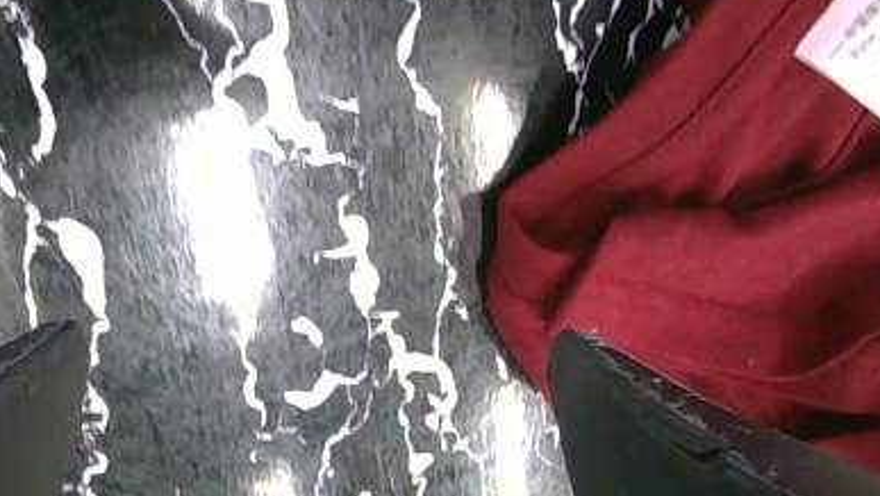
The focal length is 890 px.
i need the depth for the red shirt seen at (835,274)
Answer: 27.3 cm from the camera.
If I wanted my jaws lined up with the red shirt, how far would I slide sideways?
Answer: 15.9 cm right, approximately.
